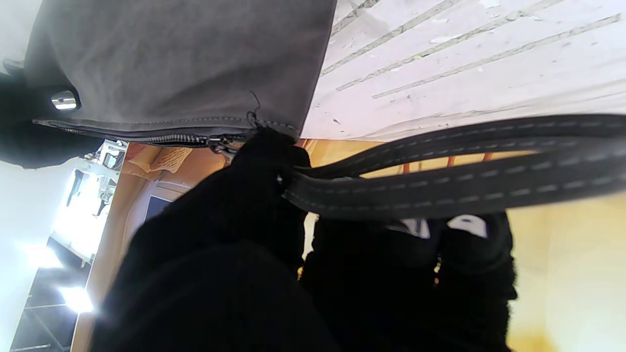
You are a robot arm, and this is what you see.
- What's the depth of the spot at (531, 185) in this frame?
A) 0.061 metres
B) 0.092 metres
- A
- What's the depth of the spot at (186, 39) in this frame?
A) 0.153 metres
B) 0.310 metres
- A
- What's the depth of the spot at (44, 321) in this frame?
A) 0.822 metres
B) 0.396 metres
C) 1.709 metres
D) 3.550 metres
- D
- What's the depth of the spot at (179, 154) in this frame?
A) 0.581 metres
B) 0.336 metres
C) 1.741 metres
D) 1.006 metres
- D
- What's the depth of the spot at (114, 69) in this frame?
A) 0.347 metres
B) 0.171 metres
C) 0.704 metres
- B
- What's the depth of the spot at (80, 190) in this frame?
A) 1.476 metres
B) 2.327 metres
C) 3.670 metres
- C
